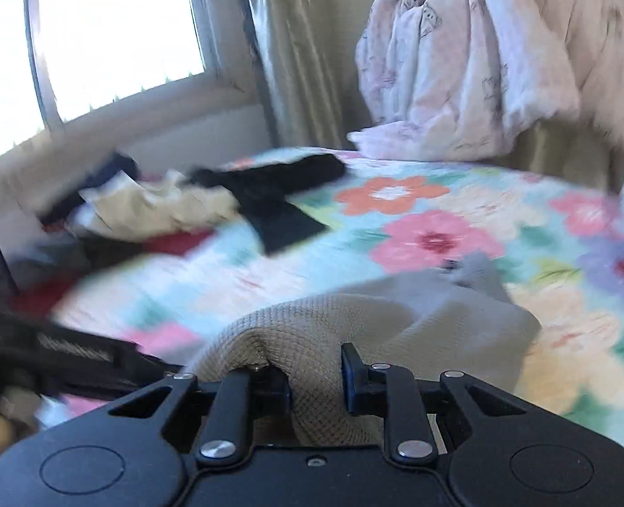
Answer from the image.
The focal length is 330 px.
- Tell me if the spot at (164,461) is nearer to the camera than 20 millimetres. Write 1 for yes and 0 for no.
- 0
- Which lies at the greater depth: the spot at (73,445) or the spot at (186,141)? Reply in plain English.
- The more distant is the spot at (186,141).
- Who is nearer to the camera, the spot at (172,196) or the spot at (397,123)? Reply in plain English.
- The spot at (172,196) is nearer the lens.
